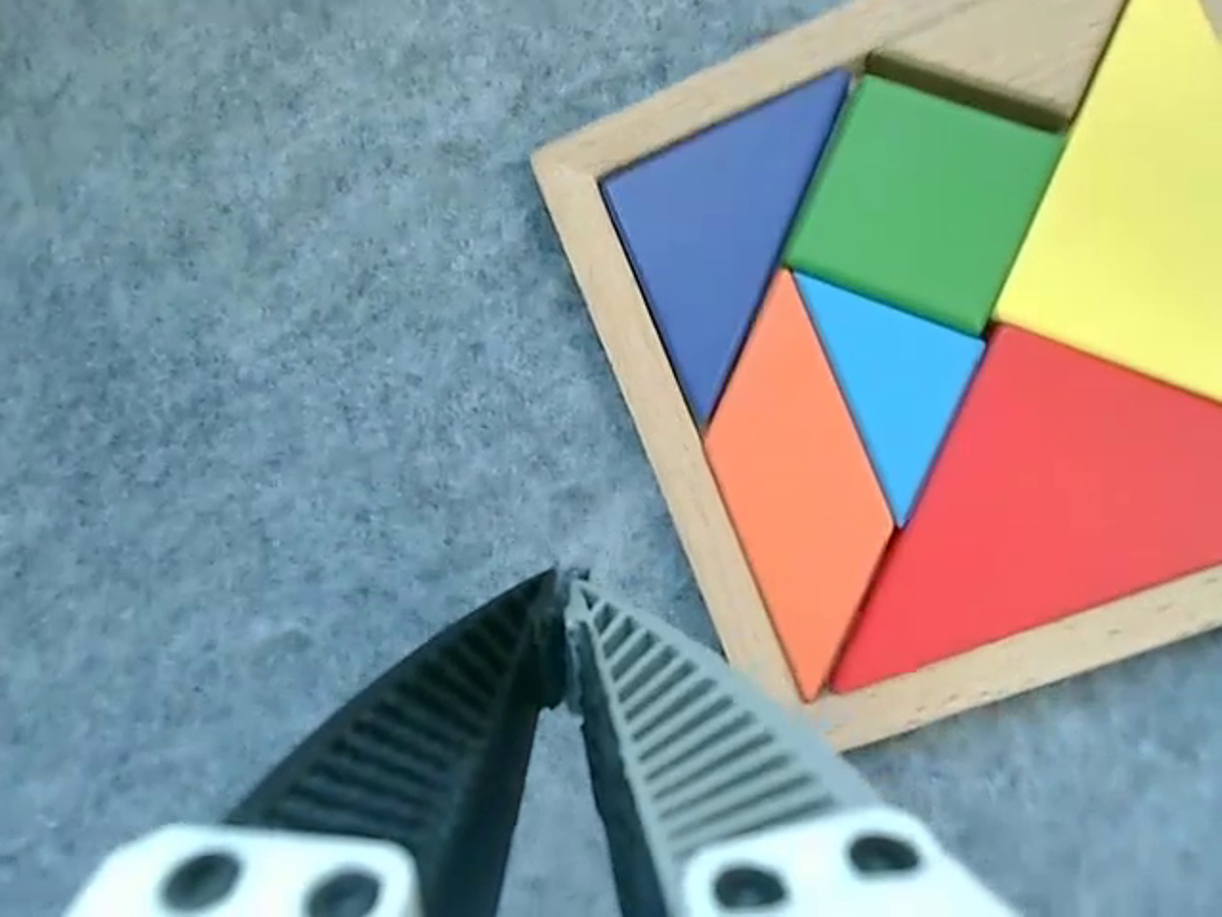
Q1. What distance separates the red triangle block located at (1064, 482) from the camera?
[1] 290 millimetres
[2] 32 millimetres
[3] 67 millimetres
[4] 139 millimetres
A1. 4

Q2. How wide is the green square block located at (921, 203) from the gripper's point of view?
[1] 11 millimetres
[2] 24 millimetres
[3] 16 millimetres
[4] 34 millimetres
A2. 4

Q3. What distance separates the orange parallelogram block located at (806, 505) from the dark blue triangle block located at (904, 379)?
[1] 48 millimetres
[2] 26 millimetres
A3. 2

